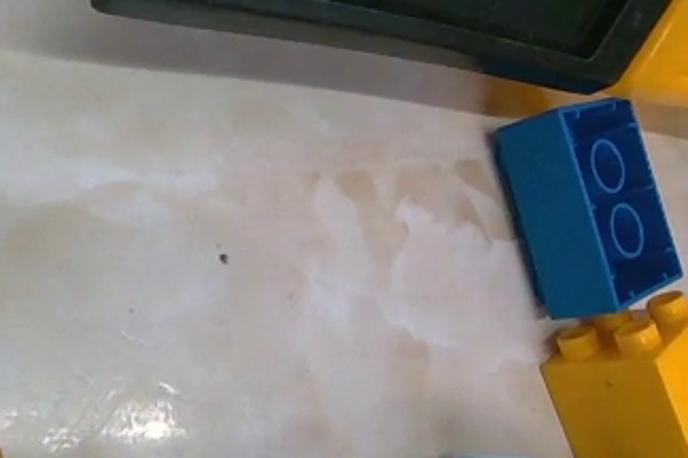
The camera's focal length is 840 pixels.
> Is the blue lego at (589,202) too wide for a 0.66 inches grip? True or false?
True.
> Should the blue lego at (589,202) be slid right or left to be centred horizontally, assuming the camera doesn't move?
Left.
